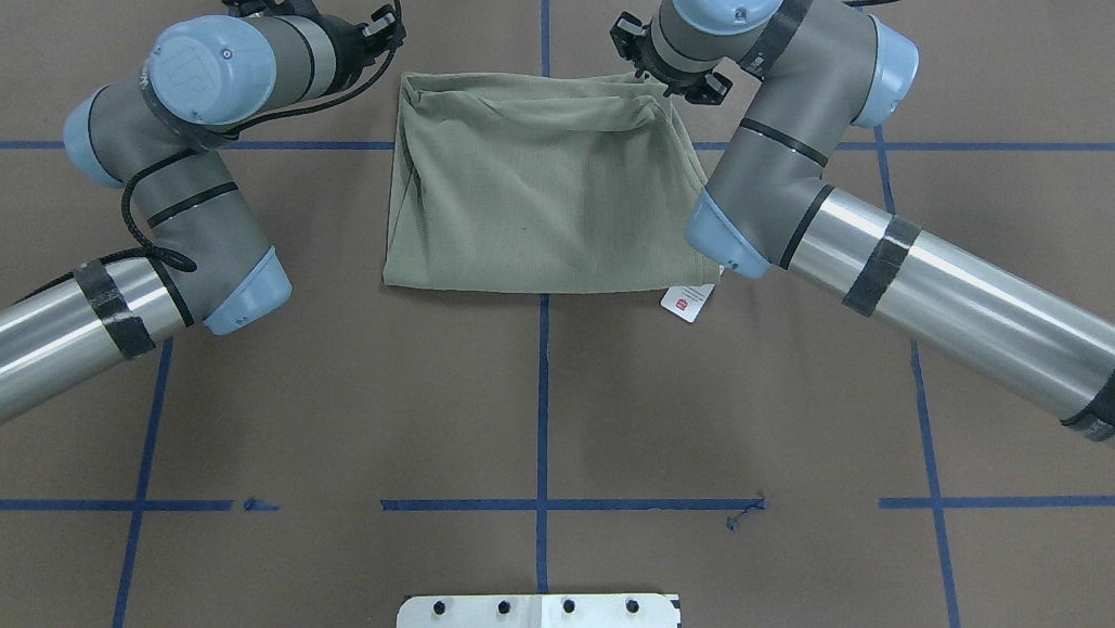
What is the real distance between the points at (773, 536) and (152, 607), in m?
0.600
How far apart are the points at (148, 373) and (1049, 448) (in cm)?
94.3
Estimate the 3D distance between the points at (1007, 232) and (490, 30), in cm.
65.5
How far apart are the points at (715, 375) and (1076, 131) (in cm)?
53.9
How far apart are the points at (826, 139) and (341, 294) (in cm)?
52.9
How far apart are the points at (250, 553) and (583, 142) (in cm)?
55.0
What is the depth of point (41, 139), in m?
0.893
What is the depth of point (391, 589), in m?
0.730
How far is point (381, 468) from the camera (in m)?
0.767
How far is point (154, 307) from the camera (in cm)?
58.3
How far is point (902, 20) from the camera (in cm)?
97.2
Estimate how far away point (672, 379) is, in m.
0.802
